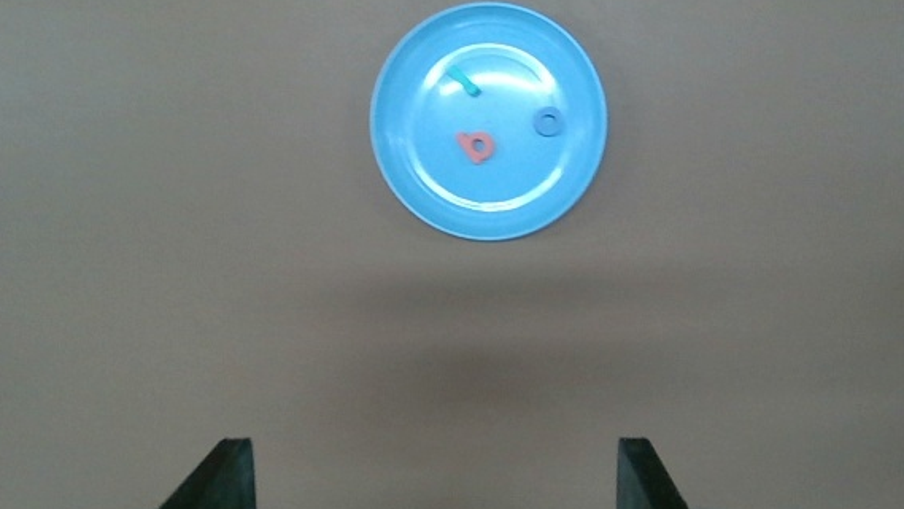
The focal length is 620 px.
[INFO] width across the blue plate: 19.8 centimeters
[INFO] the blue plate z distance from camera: 53.7 centimeters
